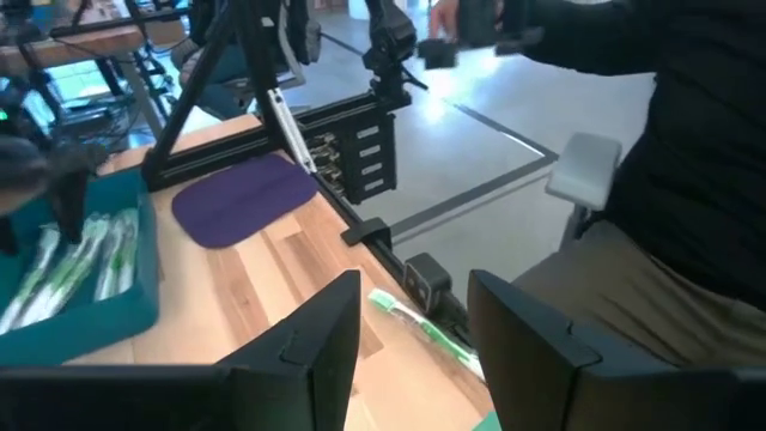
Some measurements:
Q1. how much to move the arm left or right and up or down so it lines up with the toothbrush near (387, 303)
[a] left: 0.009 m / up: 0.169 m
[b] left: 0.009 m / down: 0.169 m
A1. b

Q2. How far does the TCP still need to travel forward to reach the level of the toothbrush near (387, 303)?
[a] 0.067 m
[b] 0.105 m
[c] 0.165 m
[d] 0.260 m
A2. d

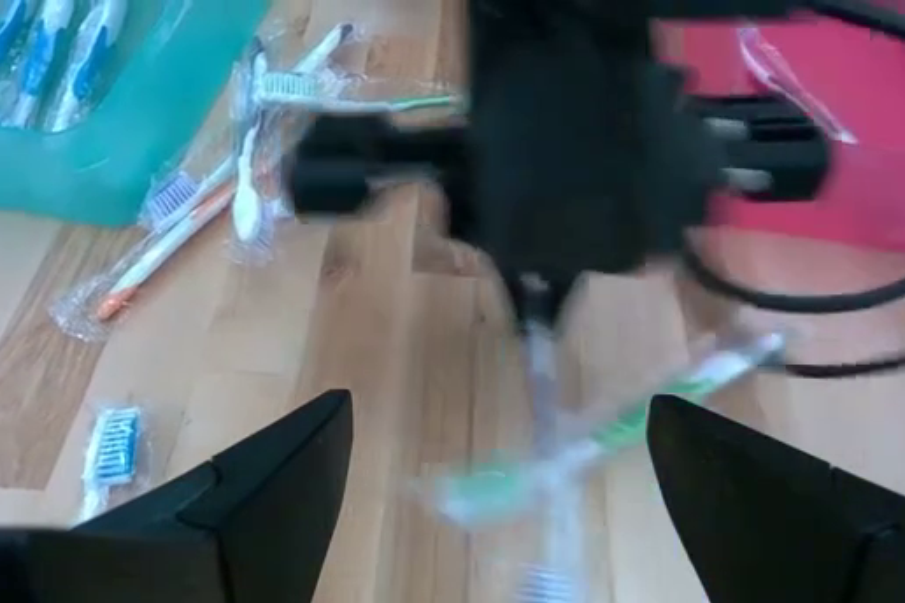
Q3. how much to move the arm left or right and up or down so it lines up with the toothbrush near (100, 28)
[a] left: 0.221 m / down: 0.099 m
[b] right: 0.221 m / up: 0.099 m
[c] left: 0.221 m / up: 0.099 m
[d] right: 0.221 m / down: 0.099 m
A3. c

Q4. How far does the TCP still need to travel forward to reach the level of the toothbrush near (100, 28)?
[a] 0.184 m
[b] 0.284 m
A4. b

